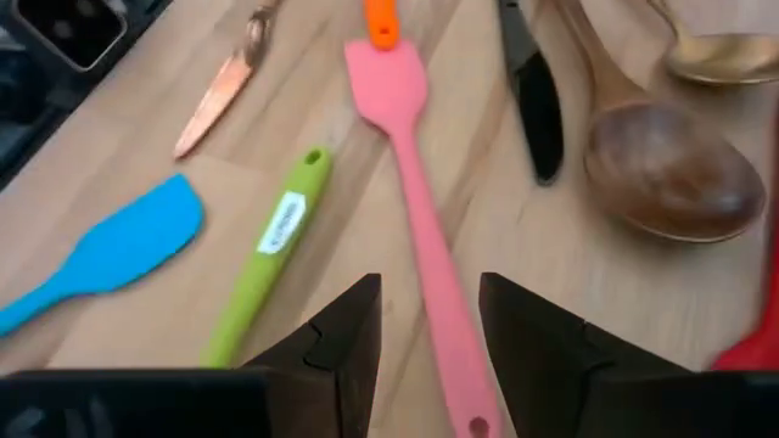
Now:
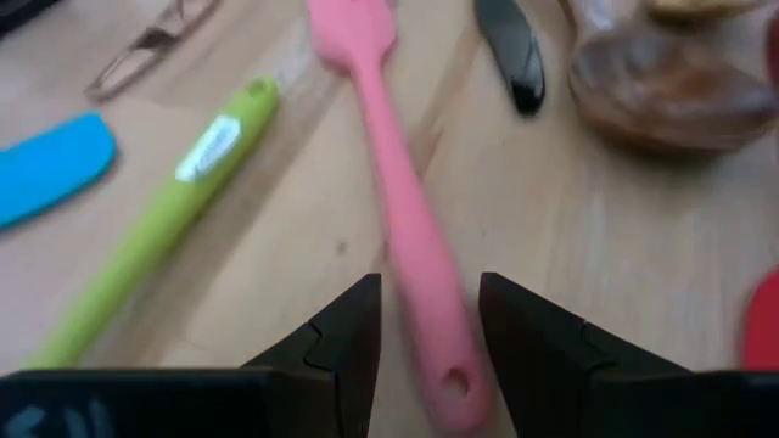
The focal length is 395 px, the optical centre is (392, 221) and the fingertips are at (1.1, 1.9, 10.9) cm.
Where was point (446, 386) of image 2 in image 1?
[469, 433]
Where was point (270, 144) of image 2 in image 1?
[328, 207]
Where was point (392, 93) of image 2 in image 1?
[427, 155]
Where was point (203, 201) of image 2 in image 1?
[279, 268]
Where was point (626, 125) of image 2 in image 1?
[630, 209]
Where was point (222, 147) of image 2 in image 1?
[291, 224]
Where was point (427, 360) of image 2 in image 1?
[457, 413]
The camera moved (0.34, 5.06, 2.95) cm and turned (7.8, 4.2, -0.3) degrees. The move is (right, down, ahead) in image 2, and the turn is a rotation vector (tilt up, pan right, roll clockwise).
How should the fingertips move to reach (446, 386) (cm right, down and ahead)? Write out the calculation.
Same point in image 1: (469, 433)
Lens distortion: small
Corrected for the turn = (469, 433) rotated by (-7.8, -4.2, 0.3) degrees = (443, 505)
Disparity in y = 505 - 386 = 119 px
Pixels from centre = 505 - 221 = 284 px
Depth = (focal length * move down - pixels from centre * move ahead) / disparity = (395 * 5.06 - 284 * 2.95) / 119 = (1998.7 - 837.8) / 119 = 1160.9 / 119 = 9.8 cm
Right of the camera = (x - centre x) * depth / focal length = (446 - 392) * 9.8 / 395 = 1.3 cm
Down from the camera = (y - centre y) * depth / focal length = (386 - 221) * 9.8 / 395 = 4.1 cm
From the fingertips = (right, down, depth) - fingertips = (1.3, 4.1, 9.8) - (1.1, 1.9, 10.9) = (0.2, 2.2, -1.1) cm
Between the fingers? maybe
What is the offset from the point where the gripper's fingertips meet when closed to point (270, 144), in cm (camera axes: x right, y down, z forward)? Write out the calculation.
Same point in image 1: (328, 207)
Lens distortion: small
Corrected for the turn = (328, 207) rotated by (-7.8, -4.2, 0.3) degrees = (297, 261)
Disparity in y = 261 - 144 = 117 px
Pixels from centre = 261 - 221 = 40 px
Depth = (focal length * move down - pixels from centre * move ahead) / disparity = (395 * 5.06 - 40 * 2.95) / 117 = (1998.7 - 118) / 117 = 1880.7 / 117 = 16.1 cm
Right of the camera = (x - centre x) * depth / focal length = (270 - 392) * 16.1 / 395 = -5.0 cm
Down from the camera = (y - centre y) * depth / focal length = (144 - 221) * 16.1 / 395 = -3.1 cm
From the fingertips = (right, down, depth) - fingertips = (-5.0, -3.1, 16.1) - (1.1, 1.9, 10.9) = (-6.1, -5.0, 5.2) cm
Between the fingers? no
